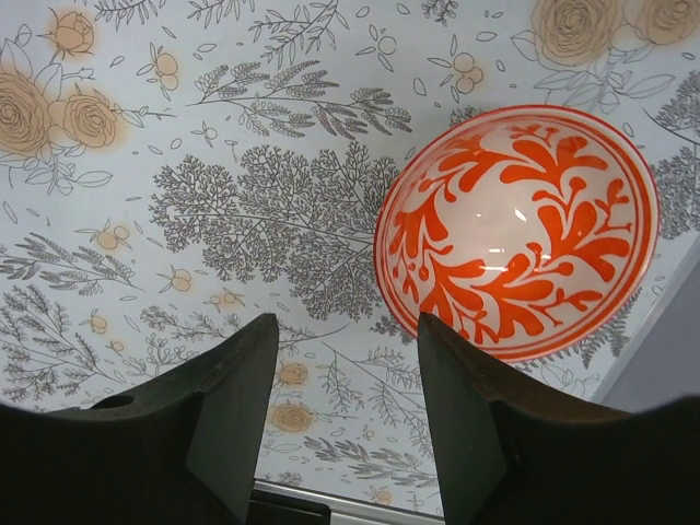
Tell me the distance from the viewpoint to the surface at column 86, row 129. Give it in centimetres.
22.1
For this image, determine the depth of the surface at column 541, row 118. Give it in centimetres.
15.8
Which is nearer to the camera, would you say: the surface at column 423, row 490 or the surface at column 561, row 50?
surface at column 561, row 50
